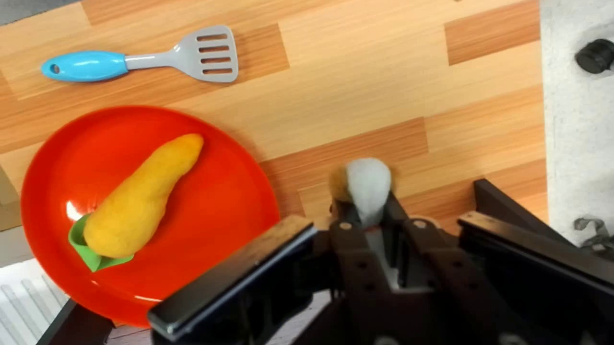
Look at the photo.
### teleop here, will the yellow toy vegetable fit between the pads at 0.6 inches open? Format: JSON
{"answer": false}

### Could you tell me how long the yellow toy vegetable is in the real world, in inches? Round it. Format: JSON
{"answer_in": 4}

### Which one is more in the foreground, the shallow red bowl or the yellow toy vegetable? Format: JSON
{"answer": "yellow toy vegetable"}

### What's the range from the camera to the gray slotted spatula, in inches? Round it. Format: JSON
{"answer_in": 9}

